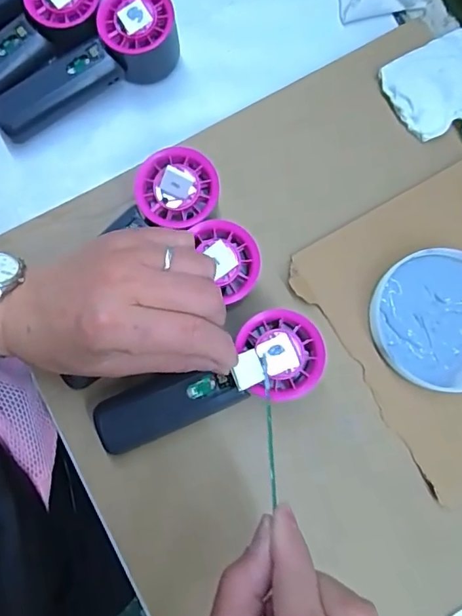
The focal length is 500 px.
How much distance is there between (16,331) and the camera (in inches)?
11.00

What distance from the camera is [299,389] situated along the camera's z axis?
0.33 metres

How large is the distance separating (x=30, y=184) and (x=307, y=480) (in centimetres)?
30.6

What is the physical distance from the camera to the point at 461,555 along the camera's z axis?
0.37m

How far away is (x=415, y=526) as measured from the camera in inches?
14.25

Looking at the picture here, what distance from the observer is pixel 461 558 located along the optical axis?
0.37 m

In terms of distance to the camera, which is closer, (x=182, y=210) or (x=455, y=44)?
(x=182, y=210)

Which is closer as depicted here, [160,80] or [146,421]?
[146,421]

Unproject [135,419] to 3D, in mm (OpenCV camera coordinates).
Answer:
(-64, 72, 333)

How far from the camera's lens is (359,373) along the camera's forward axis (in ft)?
1.25

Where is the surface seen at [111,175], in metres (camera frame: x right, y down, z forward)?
(-0.095, -0.105, 0.385)

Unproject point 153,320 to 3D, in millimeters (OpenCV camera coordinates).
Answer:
(-40, 6, 256)

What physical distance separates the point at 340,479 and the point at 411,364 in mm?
96

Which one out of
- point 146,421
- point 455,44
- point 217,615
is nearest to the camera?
point 217,615

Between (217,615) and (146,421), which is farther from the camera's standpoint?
(146,421)

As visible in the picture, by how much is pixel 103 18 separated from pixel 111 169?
0.360ft

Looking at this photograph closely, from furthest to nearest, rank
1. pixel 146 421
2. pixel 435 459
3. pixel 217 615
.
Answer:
pixel 435 459, pixel 146 421, pixel 217 615

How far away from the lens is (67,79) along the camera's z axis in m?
0.36

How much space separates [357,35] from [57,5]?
9.73 inches

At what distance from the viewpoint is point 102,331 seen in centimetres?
24.9

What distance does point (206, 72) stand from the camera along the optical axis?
0.41 meters

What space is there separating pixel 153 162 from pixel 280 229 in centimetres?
11.1

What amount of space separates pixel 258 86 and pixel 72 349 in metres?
0.27
